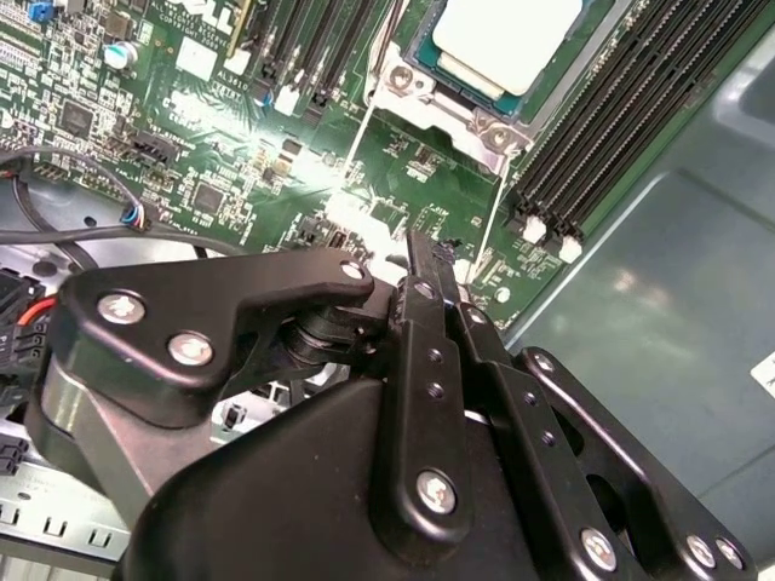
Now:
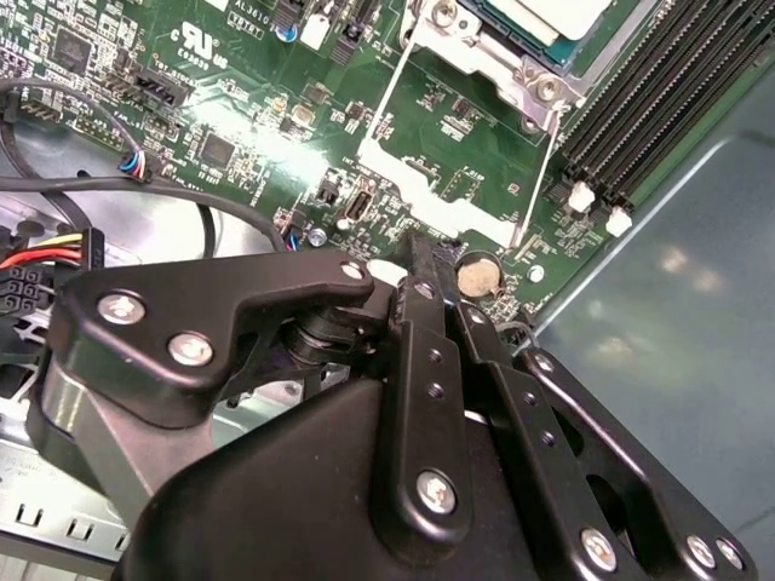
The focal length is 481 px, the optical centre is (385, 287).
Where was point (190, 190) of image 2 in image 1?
[185, 234]
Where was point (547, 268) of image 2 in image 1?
[513, 289]
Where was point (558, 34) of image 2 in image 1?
[504, 91]
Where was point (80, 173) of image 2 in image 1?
[87, 219]
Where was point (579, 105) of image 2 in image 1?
[528, 149]
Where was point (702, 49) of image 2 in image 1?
[636, 96]
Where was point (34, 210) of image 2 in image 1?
[47, 251]
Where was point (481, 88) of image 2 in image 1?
[439, 138]
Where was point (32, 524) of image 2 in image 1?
[57, 535]
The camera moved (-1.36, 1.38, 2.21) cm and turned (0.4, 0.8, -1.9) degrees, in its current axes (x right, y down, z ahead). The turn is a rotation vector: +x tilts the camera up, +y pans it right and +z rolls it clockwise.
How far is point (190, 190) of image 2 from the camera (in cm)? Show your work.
In image 1: (185, 234)
Lens distortion: small
With the camera's turn undone = (185, 234) rotated by (-0.4, -0.8, 1.9) degrees = (179, 230)
Parallax in y = 230 - 190 = 40 px
Pixels from centre = 230 - 287 = -57 px
Depth = (focal length * move down - pixels from centre * move ahead) / parallax = (481 * 1.38 - (-57) * 2.21) / 40 = (663.78 - (-125.97)) / 40 = 789.75 / 40 = 19.7 cm
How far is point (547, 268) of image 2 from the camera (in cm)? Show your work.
In image 1: (513, 289)
Lens distortion: small
With the camera's turn undone = (513, 289) rotated by (-0.4, -0.8, 1.9) degrees = (506, 296)
Parallax in x = 506 - 547 = -41 px
Pixels from centre = 506 - 385 = 121 px
Depth = (focal length * move right - pixels from centre * move ahead) / parallax = (481 * (-1.36) - 121 * 2.21) / (-41) = (-654.16 - 267.41) / (-41) = -921.57 / (-41) = 22.5 cm
